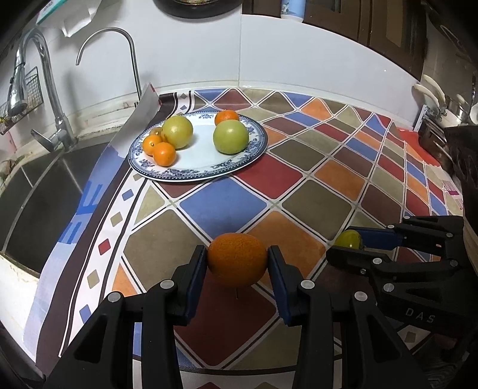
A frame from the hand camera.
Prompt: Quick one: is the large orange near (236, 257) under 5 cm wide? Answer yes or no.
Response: Yes

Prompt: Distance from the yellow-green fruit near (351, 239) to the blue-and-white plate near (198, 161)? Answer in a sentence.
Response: In the real scene, the blue-and-white plate near (198, 161) and the yellow-green fruit near (351, 239) are separated by 19.6 cm, point to point.

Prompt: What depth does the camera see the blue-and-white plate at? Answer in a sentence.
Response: Measured from the camera, the blue-and-white plate is 23.1 cm away.

